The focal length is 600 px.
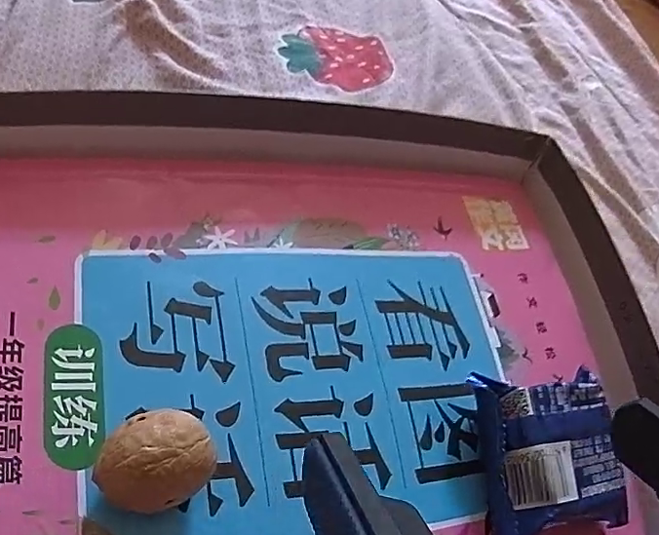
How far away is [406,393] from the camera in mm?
224

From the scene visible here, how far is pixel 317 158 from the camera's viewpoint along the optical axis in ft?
0.900

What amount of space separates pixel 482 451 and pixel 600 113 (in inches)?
11.90

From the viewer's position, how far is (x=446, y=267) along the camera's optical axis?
0.268 meters

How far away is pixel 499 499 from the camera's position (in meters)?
0.200

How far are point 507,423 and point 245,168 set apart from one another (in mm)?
151

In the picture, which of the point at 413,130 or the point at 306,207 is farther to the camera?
the point at 413,130

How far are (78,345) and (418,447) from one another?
12.8 cm

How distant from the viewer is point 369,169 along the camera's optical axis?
28.5 centimetres

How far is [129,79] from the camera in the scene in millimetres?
273

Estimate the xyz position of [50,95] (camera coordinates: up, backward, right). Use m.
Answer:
(0.070, -0.213, -0.107)

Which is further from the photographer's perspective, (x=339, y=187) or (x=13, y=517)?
(x=339, y=187)

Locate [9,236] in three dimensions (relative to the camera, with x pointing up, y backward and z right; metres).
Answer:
(0.012, -0.202, -0.119)

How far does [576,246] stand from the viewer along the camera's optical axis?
0.297 meters

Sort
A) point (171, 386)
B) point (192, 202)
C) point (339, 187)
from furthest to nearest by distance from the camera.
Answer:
point (339, 187) → point (192, 202) → point (171, 386)

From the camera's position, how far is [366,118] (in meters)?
0.273

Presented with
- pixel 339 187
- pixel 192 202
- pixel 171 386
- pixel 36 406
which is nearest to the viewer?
pixel 36 406

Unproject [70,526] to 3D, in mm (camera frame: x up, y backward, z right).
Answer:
(-79, -157, -74)

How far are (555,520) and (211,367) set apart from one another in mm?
138

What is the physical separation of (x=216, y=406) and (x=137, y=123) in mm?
122

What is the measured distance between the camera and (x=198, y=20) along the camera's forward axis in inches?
12.22

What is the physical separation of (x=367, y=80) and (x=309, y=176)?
9.6 centimetres

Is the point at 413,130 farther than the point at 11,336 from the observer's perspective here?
Yes
